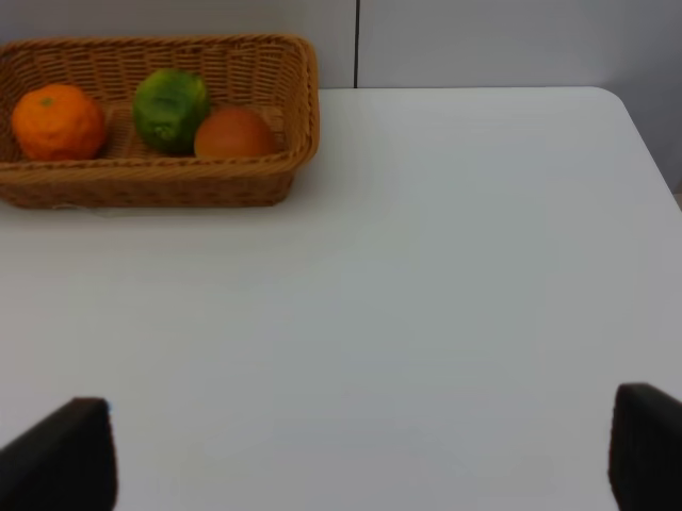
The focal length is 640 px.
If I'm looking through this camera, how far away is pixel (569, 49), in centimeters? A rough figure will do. about 66 centimeters
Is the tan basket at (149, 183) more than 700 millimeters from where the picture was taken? no
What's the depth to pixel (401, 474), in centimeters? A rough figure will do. about 39 centimeters
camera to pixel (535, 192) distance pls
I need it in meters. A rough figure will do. about 0.57 meters
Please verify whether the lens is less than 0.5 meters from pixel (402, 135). no
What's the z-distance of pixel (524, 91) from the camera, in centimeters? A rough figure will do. about 69 centimeters
